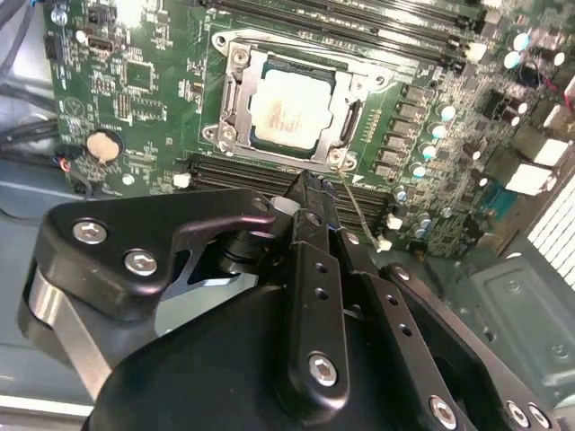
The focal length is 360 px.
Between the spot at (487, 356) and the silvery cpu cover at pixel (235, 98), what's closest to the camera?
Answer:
The spot at (487, 356).
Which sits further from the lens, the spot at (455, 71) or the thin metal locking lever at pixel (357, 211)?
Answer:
The thin metal locking lever at pixel (357, 211).
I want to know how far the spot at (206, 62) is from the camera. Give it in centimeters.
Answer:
About 20.4 cm.
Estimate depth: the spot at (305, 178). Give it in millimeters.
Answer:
About 155 mm.
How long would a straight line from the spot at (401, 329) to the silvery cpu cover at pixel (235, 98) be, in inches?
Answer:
About 6.6 in.
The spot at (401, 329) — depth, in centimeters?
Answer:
About 8.2 cm.
